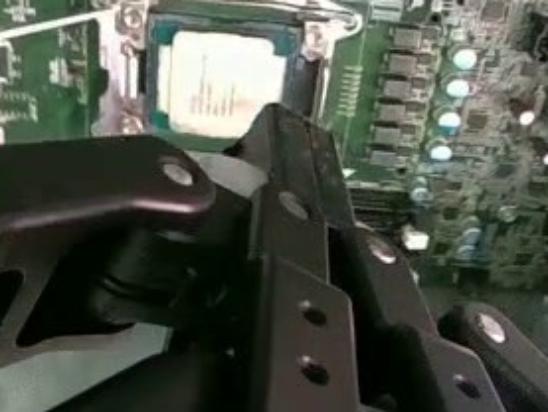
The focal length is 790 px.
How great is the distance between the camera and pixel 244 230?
118 mm

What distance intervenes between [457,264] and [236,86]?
0.135 metres

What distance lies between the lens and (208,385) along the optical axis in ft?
0.286

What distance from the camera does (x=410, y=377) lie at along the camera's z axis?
9.9cm

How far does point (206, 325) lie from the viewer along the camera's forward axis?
0.113 m

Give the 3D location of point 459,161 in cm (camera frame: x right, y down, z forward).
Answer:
(7.8, -1.9, 33.5)

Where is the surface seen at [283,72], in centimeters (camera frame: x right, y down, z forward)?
(0.3, -5.2, 30.5)

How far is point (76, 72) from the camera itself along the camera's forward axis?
0.312m

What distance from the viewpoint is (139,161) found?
4.38 inches

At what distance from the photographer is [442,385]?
9.5 centimetres

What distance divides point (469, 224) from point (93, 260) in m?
0.265

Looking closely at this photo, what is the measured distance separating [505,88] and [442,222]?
0.217 feet

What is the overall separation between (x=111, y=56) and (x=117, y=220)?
0.207m

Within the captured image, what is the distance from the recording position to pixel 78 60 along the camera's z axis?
30.9 cm

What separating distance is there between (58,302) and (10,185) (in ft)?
0.072

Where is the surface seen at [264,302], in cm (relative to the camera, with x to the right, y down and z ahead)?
(-0.1, 1.1, 9.3)

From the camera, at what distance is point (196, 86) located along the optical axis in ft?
1.006
